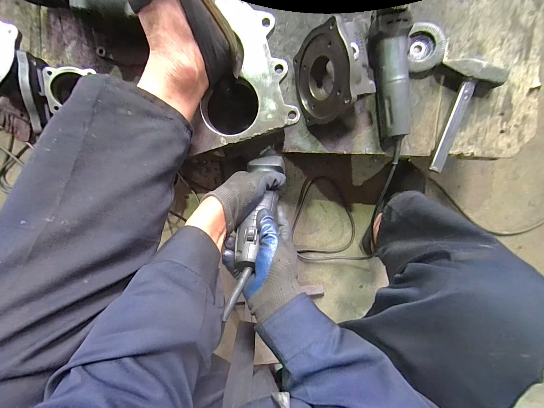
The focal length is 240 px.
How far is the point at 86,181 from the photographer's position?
241mm

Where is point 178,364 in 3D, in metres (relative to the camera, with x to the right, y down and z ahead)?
(-0.080, 0.137, 0.206)

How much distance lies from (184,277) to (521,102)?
0.72 m

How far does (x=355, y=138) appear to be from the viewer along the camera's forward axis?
1.720 ft

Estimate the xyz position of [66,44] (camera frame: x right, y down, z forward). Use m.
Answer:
(-0.451, -0.350, 0.529)

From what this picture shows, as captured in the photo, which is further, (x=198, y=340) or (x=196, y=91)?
(x=196, y=91)

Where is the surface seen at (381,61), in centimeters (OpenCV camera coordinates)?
(21.1, -27.4, 46.5)

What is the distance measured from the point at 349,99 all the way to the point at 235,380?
1.448 feet

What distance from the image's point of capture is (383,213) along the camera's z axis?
0.52m

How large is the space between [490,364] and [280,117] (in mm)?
372

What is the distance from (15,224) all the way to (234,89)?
44.8cm

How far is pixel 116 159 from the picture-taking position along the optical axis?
0.858 ft

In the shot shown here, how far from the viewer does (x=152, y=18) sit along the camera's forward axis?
285 millimetres

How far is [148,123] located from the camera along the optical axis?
286 millimetres

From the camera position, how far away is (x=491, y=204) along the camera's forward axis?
686 mm

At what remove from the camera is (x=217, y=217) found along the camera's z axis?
30.4 centimetres

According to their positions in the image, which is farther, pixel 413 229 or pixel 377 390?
pixel 413 229

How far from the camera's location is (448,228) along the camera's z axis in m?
0.35

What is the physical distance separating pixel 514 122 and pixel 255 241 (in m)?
0.60

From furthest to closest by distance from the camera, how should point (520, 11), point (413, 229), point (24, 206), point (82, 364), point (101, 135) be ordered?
point (520, 11) → point (413, 229) → point (101, 135) → point (24, 206) → point (82, 364)

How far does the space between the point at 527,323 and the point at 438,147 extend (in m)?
0.39

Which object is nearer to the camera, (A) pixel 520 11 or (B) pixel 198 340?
(B) pixel 198 340

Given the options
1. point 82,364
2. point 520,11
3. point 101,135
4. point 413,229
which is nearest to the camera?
point 82,364
